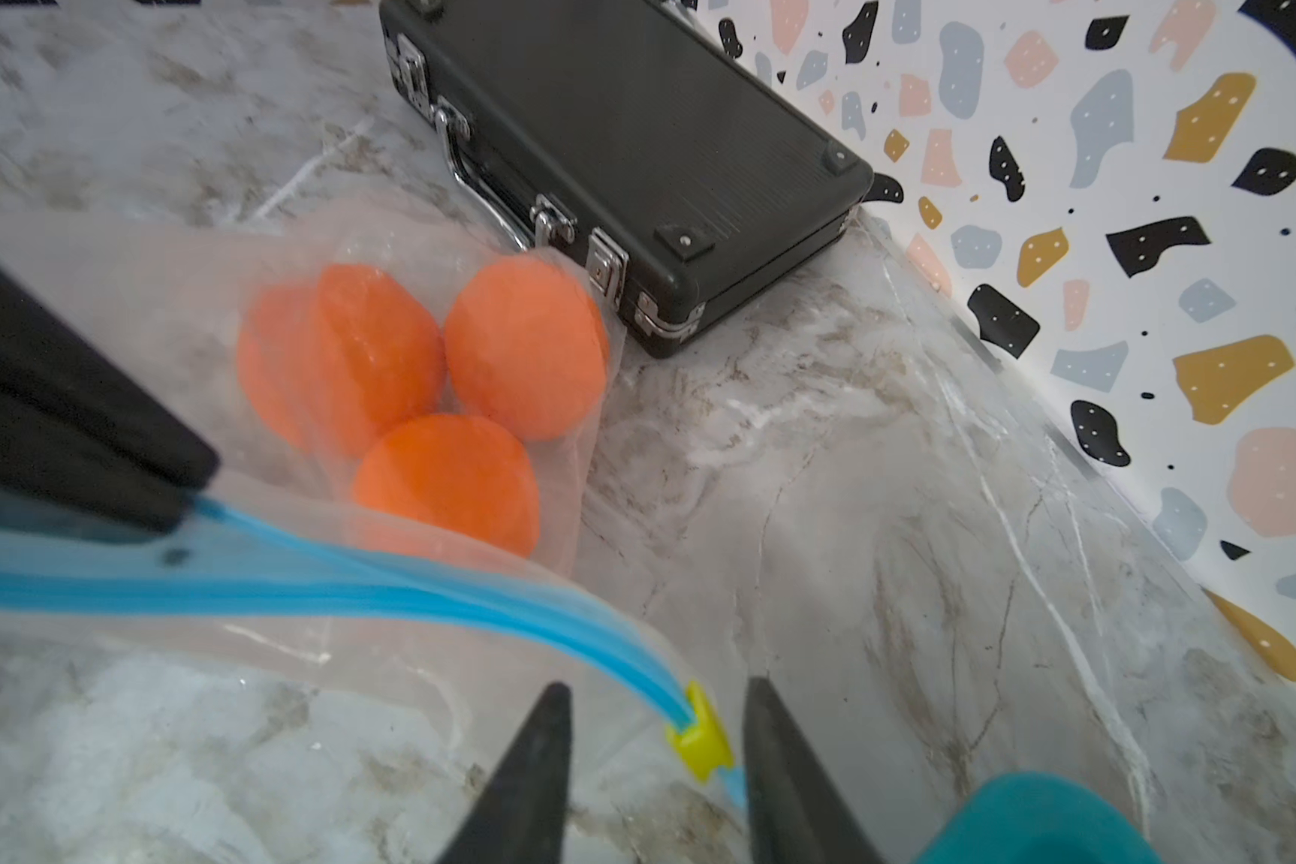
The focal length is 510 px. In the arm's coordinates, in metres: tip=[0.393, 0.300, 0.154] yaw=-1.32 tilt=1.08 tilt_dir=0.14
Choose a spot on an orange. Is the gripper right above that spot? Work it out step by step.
Orange: pixel (527, 342)
Where the gripper would land: (593, 755)
Gap right in the image ≈ -0.046 m
Gap up in the image ≈ 0.136 m
Image right, in the arm's axes = (cos(yaw), sin(yaw)) = (cos(-1.32), sin(-1.32)) = (0.248, -0.969)
Image up, in the arm's axes = (-sin(yaw), cos(yaw)) = (0.969, 0.248)
Move = gap right × image right + gap up × image up = -0.046 × (0.248, -0.969) + 0.136 × (0.969, 0.248) = (0.120, 0.078) m
New position = tip + move = (0.393, 0.300) + (0.120, 0.078) = (0.513, 0.378) m
Length of the move = √(0.120² + 0.078²) = 0.143 m
Lined up (within 0.02 m)? 0.143 ≥ 0.02, so no
